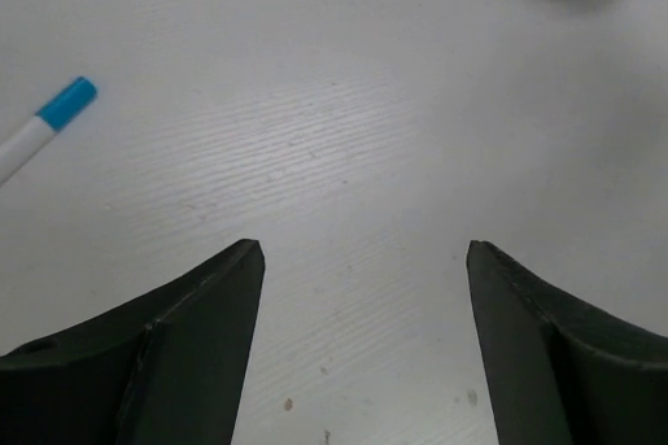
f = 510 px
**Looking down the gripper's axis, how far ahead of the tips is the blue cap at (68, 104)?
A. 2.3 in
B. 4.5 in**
B

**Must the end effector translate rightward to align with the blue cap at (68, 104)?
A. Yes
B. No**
B

